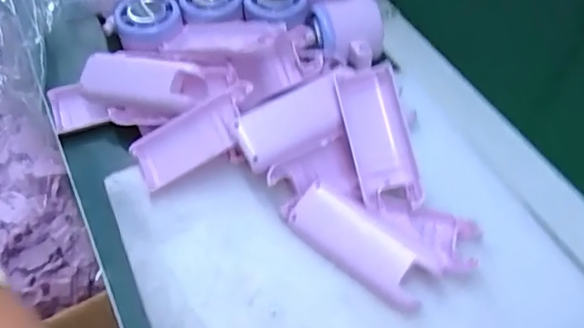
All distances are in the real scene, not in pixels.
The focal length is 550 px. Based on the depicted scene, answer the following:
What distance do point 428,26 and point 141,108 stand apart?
0.352 meters

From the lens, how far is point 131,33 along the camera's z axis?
459 mm

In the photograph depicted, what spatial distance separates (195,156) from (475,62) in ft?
1.405

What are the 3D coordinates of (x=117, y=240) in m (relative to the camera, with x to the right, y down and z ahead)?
(-0.125, 0.055, 0.390)

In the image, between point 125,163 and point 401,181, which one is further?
point 125,163

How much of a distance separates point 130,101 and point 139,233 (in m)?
0.108

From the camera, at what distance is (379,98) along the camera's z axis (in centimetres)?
39.3

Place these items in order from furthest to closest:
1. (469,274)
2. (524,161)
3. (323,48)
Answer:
1. (323,48)
2. (524,161)
3. (469,274)

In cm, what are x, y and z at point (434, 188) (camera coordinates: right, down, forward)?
(10.4, 1.8, 40.0)

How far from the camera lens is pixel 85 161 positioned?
445 millimetres

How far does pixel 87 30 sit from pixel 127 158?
0.178 meters

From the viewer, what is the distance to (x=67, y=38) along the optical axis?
0.546 m

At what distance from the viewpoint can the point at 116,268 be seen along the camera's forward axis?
0.368 meters

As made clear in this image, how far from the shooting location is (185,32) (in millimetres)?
471

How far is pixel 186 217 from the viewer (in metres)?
0.404

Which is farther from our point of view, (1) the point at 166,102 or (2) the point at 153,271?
(1) the point at 166,102

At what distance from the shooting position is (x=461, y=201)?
393 millimetres

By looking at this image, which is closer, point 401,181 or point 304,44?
point 401,181

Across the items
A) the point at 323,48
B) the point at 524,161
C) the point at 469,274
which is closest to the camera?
the point at 469,274

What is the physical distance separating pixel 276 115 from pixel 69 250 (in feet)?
0.835

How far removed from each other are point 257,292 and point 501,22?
46.2cm

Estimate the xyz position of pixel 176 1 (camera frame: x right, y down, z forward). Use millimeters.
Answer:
(-101, -142, 479)

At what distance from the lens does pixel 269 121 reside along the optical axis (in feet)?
1.293
